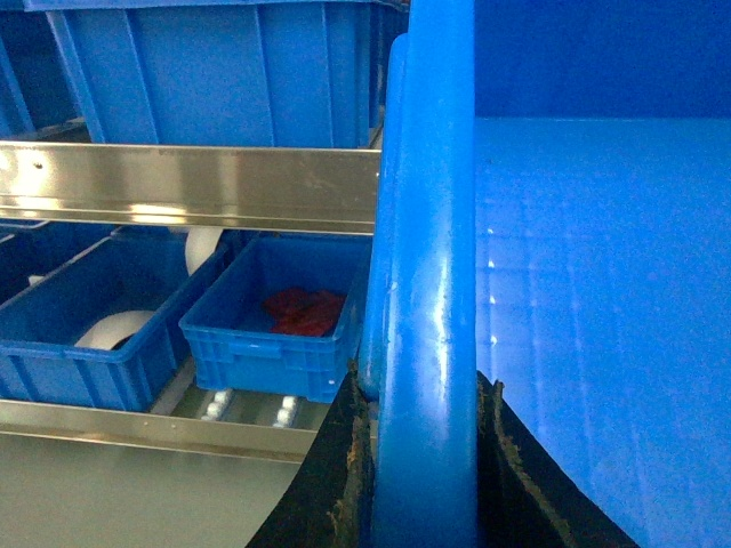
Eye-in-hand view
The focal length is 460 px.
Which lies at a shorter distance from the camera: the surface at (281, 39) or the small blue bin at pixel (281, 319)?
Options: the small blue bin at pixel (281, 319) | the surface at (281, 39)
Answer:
the surface at (281, 39)
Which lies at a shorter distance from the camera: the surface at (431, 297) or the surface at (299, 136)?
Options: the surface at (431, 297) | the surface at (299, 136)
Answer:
the surface at (431, 297)
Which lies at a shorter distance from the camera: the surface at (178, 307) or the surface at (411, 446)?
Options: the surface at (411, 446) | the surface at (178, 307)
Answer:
the surface at (411, 446)
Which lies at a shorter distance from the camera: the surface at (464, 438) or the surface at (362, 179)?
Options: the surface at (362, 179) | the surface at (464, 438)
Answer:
the surface at (464, 438)
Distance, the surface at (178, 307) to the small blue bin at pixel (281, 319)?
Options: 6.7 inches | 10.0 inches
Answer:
10.0 inches
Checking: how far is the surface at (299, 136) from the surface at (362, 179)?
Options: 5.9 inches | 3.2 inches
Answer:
3.2 inches
